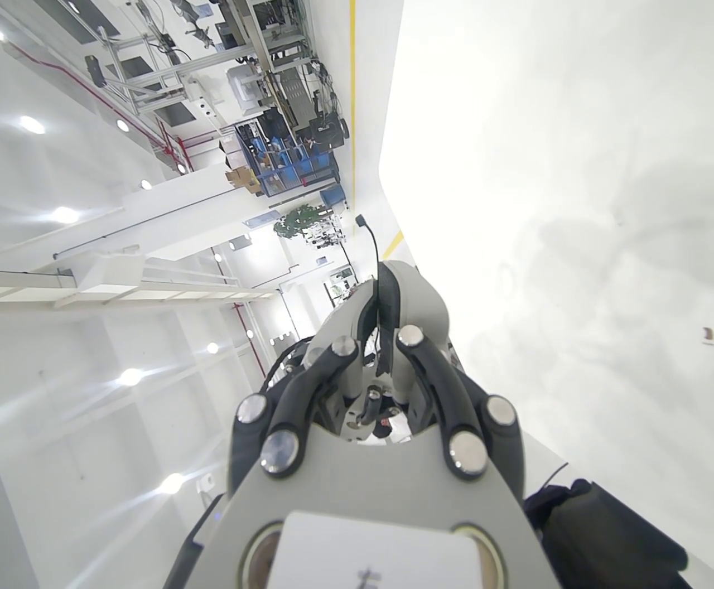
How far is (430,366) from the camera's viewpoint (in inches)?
2.99

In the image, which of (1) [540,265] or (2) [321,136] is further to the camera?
(2) [321,136]

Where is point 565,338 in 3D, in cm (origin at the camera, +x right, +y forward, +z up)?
(18.3, 24.3, -6.1)

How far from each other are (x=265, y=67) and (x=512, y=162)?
412.3 cm

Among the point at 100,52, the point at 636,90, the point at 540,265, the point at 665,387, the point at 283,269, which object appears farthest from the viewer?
the point at 283,269

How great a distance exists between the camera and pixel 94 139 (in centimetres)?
408.7

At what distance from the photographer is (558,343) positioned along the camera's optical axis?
9.98 inches

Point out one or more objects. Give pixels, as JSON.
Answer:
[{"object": "zip tie", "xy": [361, 221]}]

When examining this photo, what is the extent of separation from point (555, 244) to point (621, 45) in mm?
127

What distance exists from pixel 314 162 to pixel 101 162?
337.2 cm

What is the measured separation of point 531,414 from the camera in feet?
1.183

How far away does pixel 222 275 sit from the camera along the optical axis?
20.423 ft

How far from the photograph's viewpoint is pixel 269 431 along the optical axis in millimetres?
62

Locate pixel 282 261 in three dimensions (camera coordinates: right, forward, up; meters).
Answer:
(-2.492, 6.448, 0.356)

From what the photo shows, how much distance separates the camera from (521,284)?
0.894 ft

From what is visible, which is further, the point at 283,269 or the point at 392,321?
the point at 283,269

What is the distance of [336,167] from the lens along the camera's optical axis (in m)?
4.671

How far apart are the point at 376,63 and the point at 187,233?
4256 millimetres
